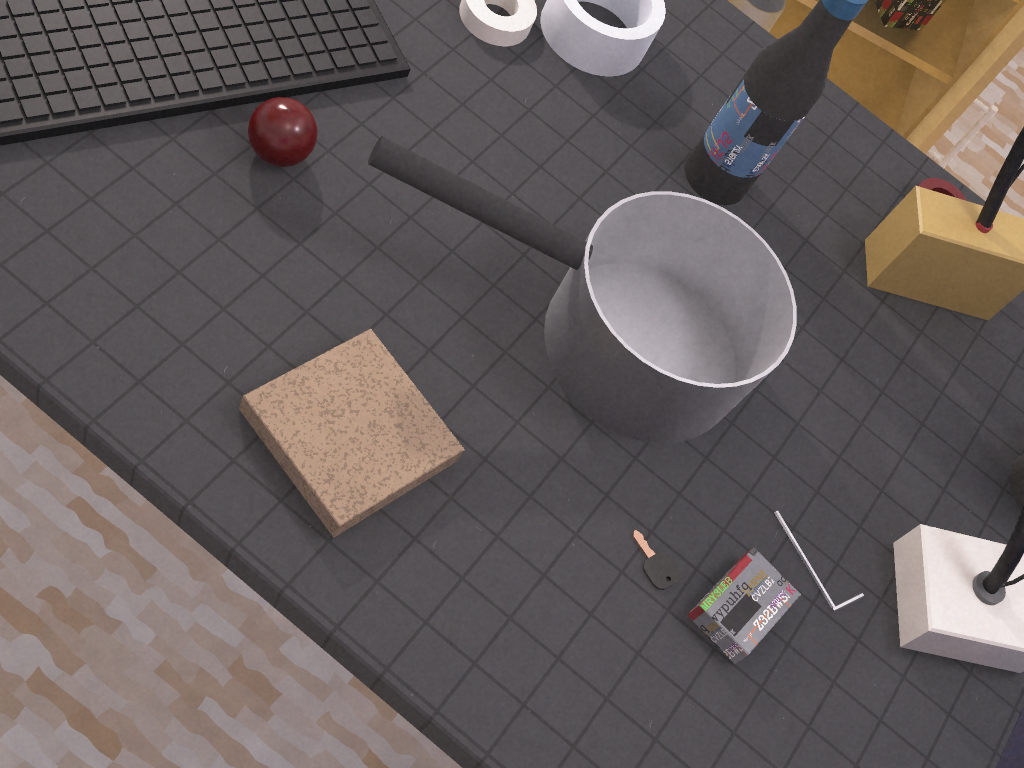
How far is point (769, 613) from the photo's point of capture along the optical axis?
3.135 feet

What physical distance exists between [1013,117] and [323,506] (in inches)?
82.43

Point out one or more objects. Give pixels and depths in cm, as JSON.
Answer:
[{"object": "hex key", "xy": [812, 572], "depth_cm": 100.7}, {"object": "box", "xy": [351, 431], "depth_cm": 92.3}]

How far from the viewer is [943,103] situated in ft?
6.96

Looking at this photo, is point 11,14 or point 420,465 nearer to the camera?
point 420,465

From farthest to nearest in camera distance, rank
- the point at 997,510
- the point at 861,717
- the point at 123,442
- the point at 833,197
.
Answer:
1. the point at 833,197
2. the point at 997,510
3. the point at 861,717
4. the point at 123,442

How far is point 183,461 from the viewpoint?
896mm

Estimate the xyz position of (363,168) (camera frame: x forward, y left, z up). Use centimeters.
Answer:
(106.3, 11.8, 17.1)

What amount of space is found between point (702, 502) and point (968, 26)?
5.297 ft

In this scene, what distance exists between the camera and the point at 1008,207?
244.6cm

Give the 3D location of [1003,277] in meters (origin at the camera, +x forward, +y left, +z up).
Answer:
(1.144, -0.419, 0.091)

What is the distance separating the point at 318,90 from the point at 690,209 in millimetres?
314

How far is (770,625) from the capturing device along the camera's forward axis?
951 millimetres

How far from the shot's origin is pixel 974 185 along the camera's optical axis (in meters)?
2.45

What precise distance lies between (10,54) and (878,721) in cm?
79.9

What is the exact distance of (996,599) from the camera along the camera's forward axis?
39.13 inches

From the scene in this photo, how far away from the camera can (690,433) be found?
1.02 meters

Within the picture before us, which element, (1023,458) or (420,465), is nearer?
(420,465)
